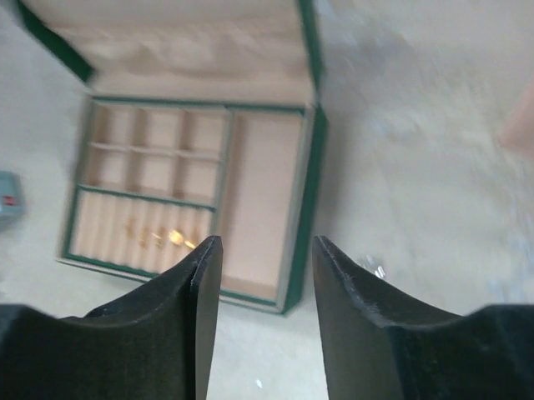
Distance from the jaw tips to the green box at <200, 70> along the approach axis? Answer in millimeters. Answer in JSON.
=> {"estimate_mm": 194}
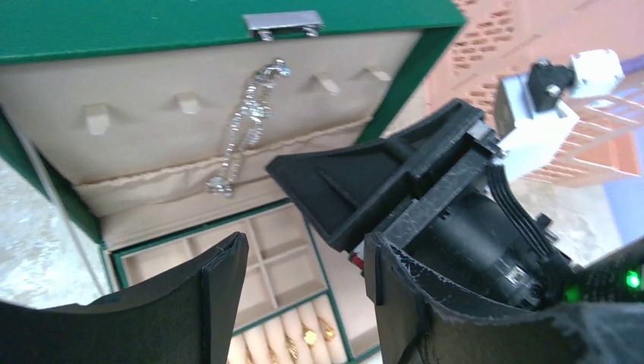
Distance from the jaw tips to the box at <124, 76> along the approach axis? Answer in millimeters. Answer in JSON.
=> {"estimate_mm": 48}
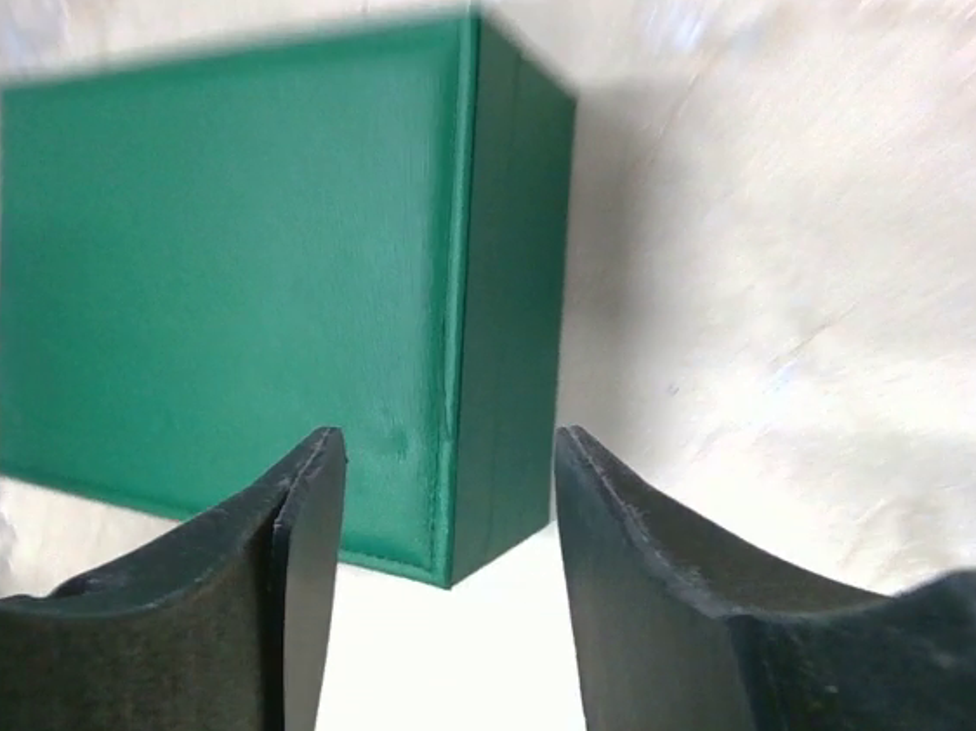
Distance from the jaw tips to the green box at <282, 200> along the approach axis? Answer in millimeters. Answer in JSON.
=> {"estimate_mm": 113}
